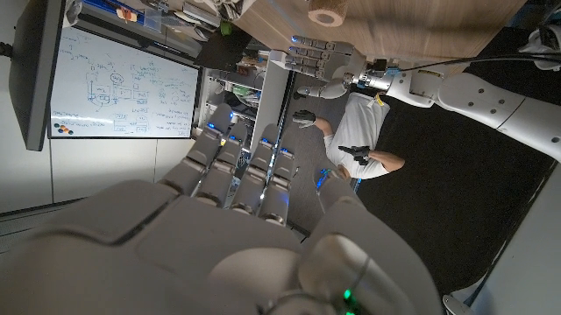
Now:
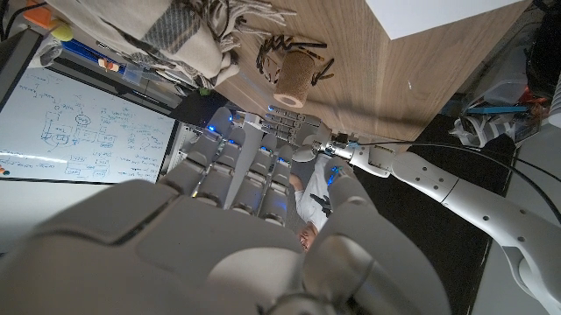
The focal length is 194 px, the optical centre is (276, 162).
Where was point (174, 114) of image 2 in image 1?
[198, 61]
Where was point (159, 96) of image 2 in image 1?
[179, 46]
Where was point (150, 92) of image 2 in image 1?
[170, 42]
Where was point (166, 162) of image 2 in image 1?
[196, 114]
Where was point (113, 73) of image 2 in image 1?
[132, 24]
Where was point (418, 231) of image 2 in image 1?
[458, 169]
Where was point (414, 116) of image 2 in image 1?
[481, 21]
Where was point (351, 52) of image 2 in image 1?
out of view
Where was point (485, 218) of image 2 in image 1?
[554, 140]
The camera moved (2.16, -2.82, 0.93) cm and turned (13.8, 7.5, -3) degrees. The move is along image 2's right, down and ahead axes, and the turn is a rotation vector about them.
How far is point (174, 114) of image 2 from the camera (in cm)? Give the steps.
Same point in image 1: (198, 61)
Lens distortion: small, but non-square pixels can throw off triangulation
Depth ~ 97.2 cm
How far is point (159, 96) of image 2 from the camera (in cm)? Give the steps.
Same point in image 1: (179, 46)
Lens distortion: small, but non-square pixels can throw off triangulation
Depth ~ 203.6 cm
